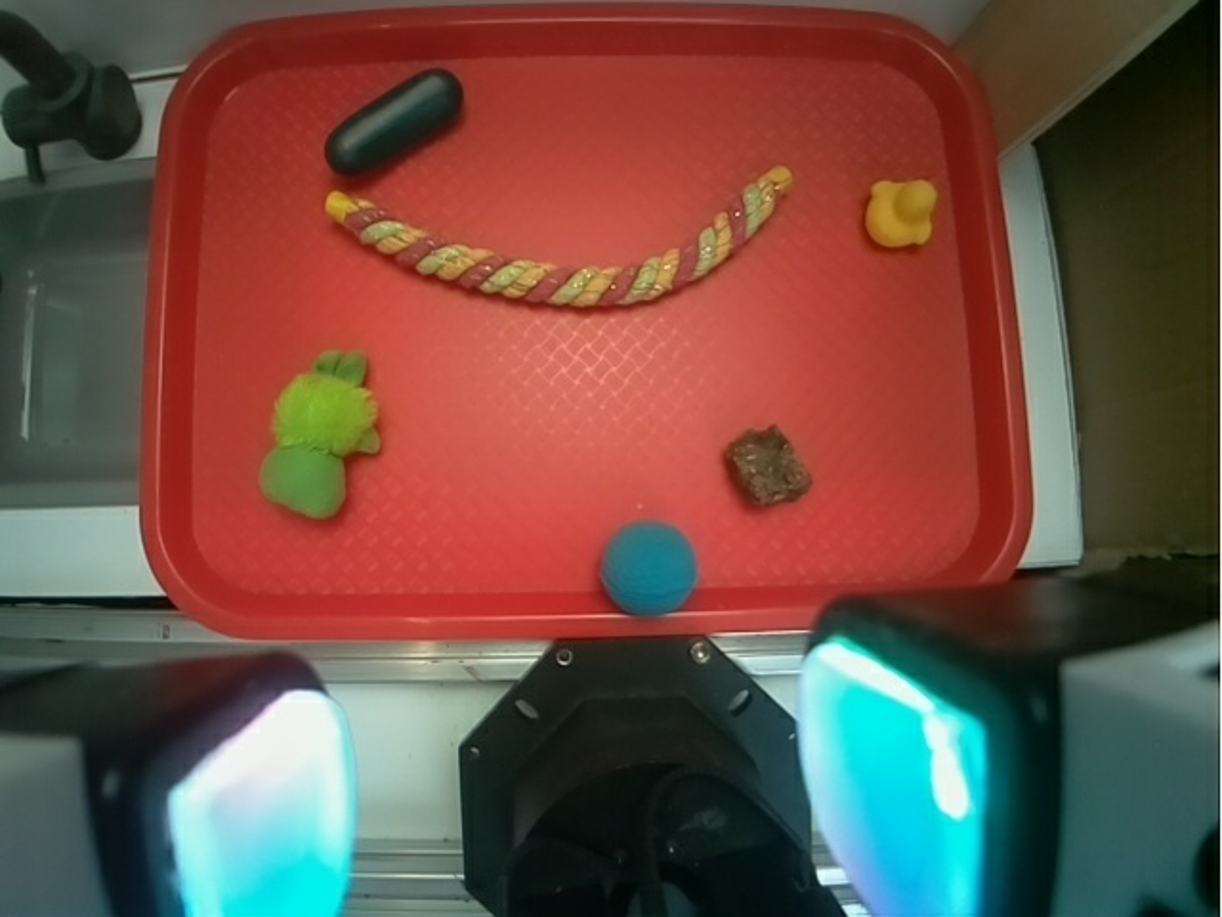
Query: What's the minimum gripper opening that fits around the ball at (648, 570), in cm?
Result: About 4 centimeters.
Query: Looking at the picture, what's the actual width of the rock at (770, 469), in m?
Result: About 0.03 meters.
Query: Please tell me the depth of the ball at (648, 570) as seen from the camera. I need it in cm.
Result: About 27 centimeters.
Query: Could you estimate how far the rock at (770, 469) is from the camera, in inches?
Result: About 11 inches.
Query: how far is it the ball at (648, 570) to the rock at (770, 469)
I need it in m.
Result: About 0.07 meters.
